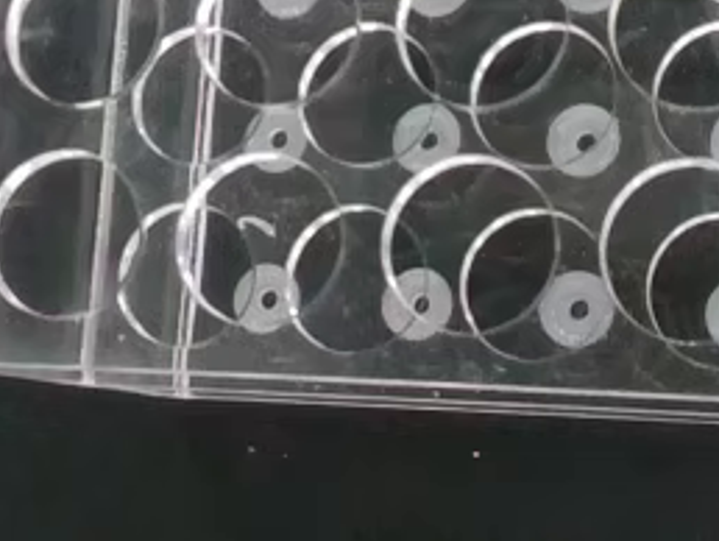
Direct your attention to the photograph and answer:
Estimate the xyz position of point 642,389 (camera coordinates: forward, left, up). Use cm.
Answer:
(24.1, -4.0, -1.7)

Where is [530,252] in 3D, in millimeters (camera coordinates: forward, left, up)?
(246, -25, 3)

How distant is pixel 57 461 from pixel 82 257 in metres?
0.057

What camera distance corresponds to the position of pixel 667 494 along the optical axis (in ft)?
0.786

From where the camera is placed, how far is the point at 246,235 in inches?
10.12

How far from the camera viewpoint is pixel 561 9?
9.68 inches

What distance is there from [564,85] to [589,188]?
1.6cm

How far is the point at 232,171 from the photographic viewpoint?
0.259m

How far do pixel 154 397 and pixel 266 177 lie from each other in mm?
38

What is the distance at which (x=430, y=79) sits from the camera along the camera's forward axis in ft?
0.826

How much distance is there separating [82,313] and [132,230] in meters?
0.019

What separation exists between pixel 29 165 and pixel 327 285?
6.2 centimetres

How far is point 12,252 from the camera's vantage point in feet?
0.662

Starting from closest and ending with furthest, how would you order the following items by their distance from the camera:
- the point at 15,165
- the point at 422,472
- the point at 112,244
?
the point at 15,165 < the point at 112,244 < the point at 422,472

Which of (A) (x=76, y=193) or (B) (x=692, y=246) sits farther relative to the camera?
(B) (x=692, y=246)

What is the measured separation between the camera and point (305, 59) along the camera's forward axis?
25.7 cm

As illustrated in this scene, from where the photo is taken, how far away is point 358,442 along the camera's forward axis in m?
0.253

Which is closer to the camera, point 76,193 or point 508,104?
point 76,193

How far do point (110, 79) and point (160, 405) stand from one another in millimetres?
60

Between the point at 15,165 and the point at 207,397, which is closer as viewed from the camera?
the point at 15,165

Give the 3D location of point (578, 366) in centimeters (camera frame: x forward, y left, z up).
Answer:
(24.3, -3.1, -1.4)

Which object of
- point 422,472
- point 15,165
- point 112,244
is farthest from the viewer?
point 422,472

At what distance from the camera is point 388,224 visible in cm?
25.2
